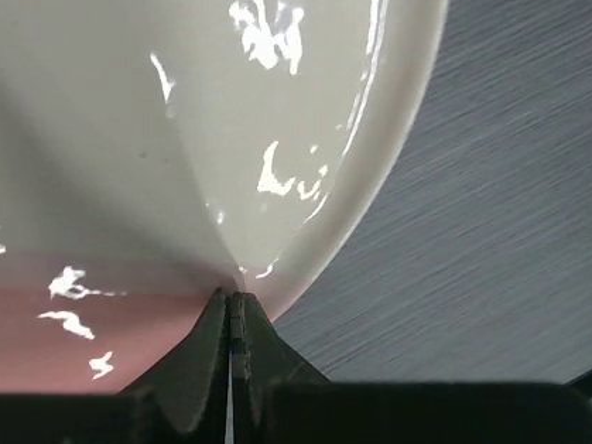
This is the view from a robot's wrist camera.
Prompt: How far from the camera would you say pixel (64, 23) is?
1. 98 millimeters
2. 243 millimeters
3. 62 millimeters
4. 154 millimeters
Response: 1. 98 millimeters

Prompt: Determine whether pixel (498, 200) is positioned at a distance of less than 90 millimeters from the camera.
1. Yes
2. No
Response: 2. No

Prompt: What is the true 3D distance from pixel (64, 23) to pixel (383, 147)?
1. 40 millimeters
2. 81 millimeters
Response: 2. 81 millimeters

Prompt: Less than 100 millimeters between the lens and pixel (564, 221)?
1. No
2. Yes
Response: 1. No

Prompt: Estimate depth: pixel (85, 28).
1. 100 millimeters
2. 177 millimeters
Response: 1. 100 millimeters

